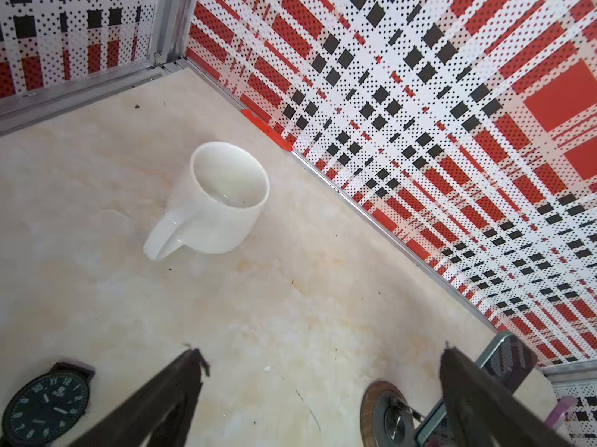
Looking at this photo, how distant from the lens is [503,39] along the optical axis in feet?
1.034

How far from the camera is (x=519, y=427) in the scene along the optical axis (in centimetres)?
5.6

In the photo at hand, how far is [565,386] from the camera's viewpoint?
647mm

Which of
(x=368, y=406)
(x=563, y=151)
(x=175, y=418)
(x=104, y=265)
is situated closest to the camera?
(x=175, y=418)

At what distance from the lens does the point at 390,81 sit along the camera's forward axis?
396 millimetres

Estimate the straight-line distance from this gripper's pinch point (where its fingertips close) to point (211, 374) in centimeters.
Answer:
19.6

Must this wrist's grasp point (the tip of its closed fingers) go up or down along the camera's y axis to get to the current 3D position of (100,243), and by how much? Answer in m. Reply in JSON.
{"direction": "up", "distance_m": 0.033}

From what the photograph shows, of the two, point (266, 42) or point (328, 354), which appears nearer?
point (328, 354)

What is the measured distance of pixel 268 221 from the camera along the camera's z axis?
0.373 m

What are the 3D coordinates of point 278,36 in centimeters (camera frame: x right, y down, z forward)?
(-3.0, -28.4, 40.9)

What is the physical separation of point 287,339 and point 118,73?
439mm

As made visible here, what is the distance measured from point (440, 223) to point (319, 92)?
0.369 metres

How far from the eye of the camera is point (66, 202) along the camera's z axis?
0.832 ft

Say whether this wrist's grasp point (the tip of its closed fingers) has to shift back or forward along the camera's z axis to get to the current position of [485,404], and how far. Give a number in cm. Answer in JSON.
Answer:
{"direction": "back", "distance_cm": 2.9}

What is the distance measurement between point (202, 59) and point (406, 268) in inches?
21.49

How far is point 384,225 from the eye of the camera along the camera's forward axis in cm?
59.2

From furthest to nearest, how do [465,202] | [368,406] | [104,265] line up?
1. [465,202]
2. [368,406]
3. [104,265]

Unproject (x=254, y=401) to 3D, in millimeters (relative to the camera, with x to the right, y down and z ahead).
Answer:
(-42, 165, 255)

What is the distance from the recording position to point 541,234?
1.542 feet

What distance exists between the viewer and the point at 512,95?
1.149 ft

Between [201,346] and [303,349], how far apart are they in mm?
118

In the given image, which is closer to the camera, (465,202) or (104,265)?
(104,265)

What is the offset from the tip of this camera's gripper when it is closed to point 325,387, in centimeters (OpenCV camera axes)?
(2.5, 13.4, 20.3)

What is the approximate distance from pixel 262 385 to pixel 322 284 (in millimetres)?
148

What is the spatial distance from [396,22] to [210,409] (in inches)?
19.37

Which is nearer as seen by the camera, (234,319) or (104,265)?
(104,265)

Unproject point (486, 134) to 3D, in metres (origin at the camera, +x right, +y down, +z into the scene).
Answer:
(0.318, -0.141, 0.397)
